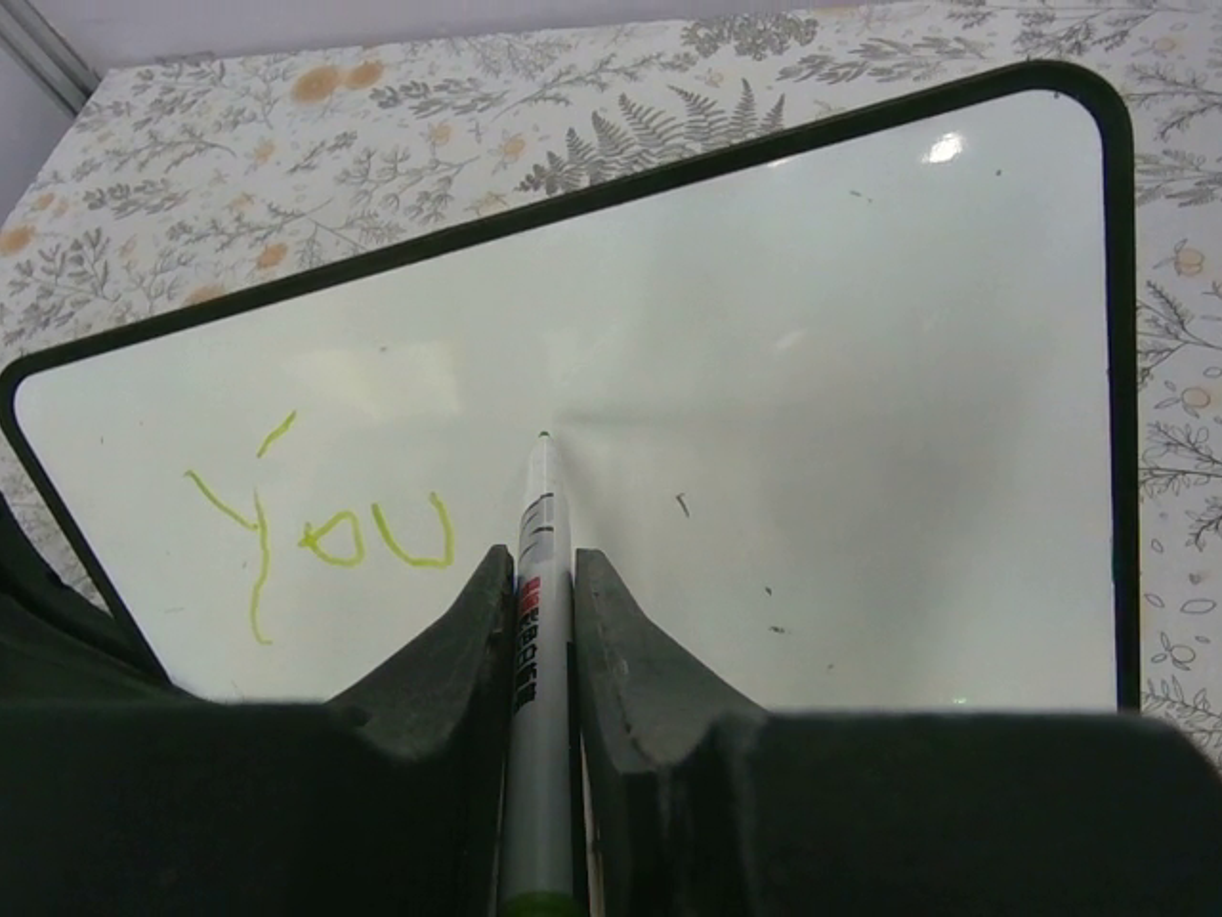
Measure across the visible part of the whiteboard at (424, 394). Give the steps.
Physical size ≈ 30.2 cm
Edge pixels: (0, 398), (1110, 388)
Apparent size = √((1110 − 0)² + (398 − 388)²) = 1110 px
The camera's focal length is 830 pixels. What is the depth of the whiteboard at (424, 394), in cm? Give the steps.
Distance = focal length × physical size ÷ apparent size = 830 × 30.2 ÷ 1110 = 22.6 cm
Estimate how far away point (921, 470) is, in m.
0.223
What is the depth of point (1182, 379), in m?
0.323
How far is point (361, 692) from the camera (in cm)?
8.4
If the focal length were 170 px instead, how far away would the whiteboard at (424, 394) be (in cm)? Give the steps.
Distance = focal length × physical size ÷ apparent size = 170 × 30.2 ÷ 1110 = 4.6 cm
